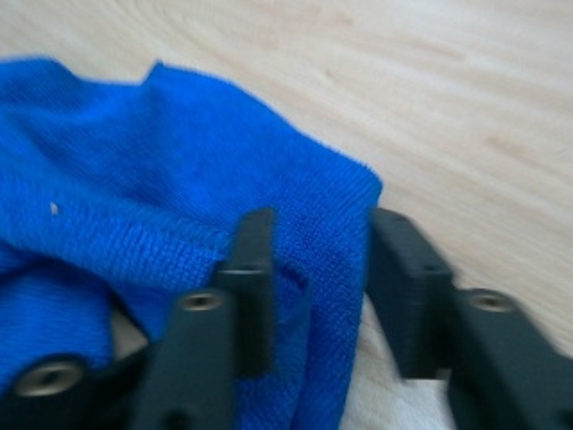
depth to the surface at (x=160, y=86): 19.1 centimeters
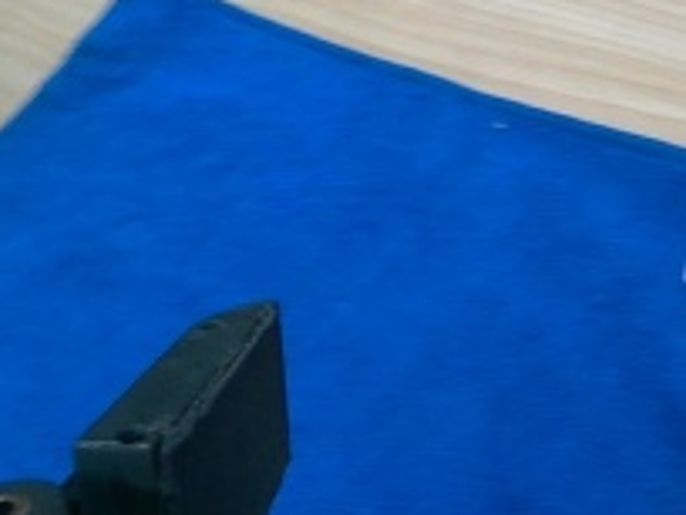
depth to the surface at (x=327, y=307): 22.4 centimeters
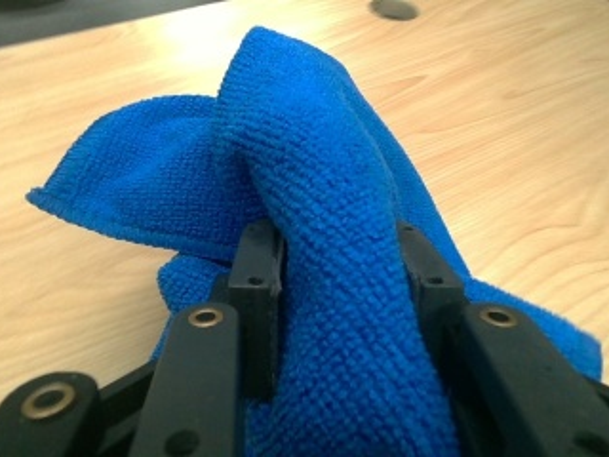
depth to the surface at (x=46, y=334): 17.5 centimeters
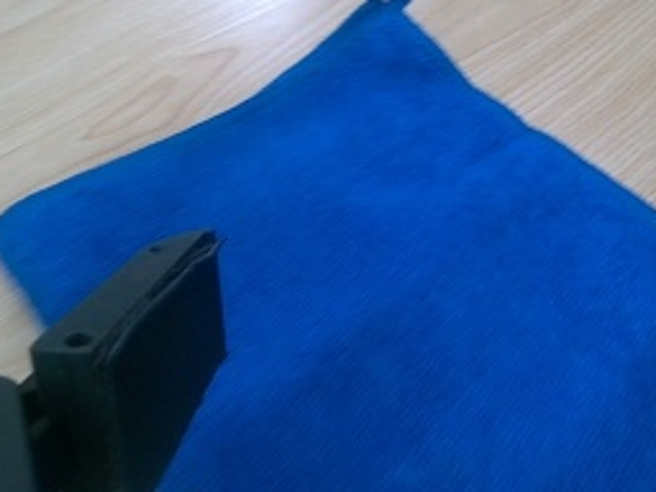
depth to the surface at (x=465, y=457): 12.9 centimeters
